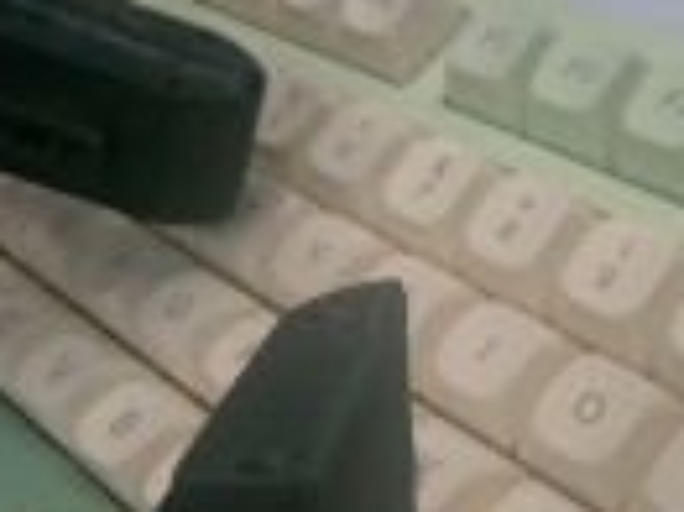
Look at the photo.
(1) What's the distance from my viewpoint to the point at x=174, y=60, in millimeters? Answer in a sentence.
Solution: I'd estimate 181 millimetres.
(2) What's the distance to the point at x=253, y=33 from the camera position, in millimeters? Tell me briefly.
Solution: Roughly 234 millimetres.
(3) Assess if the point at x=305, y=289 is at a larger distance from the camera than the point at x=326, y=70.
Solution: no
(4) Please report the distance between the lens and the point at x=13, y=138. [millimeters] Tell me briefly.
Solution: 183 millimetres.
